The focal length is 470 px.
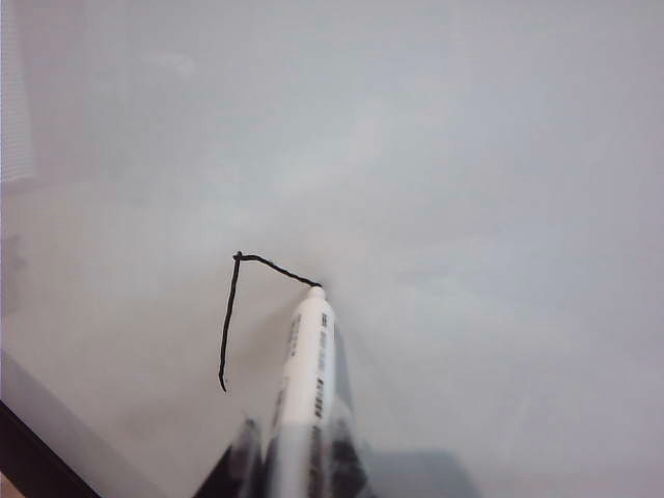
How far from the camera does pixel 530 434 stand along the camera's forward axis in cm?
15.3

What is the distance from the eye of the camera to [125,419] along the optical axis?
0.310m

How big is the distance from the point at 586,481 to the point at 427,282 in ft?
0.256

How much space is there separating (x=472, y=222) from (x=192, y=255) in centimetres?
13.6

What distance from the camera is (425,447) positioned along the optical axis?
0.179 m

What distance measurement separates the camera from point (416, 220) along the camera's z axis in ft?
0.516

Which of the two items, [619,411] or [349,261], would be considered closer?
[619,411]

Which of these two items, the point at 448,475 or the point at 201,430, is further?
the point at 201,430

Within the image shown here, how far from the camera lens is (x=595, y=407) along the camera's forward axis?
0.139m

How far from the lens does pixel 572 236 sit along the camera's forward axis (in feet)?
0.438

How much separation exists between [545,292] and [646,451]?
5.3cm

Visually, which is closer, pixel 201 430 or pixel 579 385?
pixel 579 385

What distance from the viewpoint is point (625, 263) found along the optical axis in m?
0.127

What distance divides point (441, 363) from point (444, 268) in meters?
0.035

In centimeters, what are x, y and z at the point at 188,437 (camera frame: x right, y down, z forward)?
(-8.7, 11.1, 27.6)

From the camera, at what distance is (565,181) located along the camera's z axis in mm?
131

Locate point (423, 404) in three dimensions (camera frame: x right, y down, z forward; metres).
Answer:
(0.031, 0.057, 0.173)
